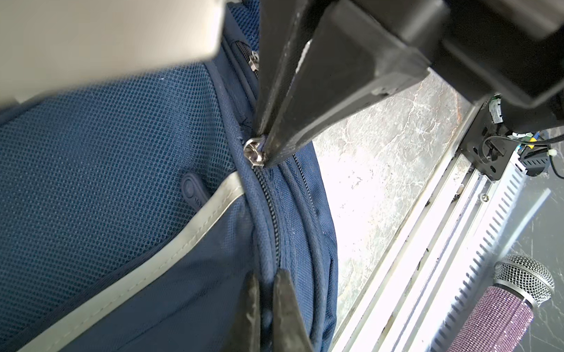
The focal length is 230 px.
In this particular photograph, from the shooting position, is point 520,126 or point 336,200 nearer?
point 336,200

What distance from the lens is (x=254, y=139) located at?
4.40 inches

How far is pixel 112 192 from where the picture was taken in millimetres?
113

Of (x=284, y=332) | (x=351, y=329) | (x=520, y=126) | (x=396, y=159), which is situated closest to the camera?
(x=284, y=332)

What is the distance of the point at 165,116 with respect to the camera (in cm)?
11.6

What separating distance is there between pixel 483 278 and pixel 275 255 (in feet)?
1.21

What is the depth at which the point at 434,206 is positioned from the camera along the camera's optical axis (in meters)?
0.33

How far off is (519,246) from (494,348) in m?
0.16

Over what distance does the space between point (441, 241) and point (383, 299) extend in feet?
0.36

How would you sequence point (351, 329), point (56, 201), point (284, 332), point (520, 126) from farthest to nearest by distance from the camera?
1. point (520, 126)
2. point (351, 329)
3. point (56, 201)
4. point (284, 332)

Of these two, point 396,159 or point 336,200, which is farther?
point 396,159

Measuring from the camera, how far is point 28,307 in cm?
11.0

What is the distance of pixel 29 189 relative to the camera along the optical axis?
0.11 metres

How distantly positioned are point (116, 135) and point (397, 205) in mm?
311

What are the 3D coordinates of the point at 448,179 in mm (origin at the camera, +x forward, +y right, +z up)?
(343, 230, -2)

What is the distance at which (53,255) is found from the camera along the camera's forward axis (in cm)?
11.1

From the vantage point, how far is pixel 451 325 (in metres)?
0.31

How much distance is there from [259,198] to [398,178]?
267 mm

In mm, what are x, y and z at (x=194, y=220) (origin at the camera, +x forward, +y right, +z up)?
(114, -43, -20)

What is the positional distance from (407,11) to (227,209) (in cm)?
9.5

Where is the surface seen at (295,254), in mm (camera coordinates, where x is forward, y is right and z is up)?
(118, 6, -35)

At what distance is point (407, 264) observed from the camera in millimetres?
309

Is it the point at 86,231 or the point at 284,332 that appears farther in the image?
the point at 86,231
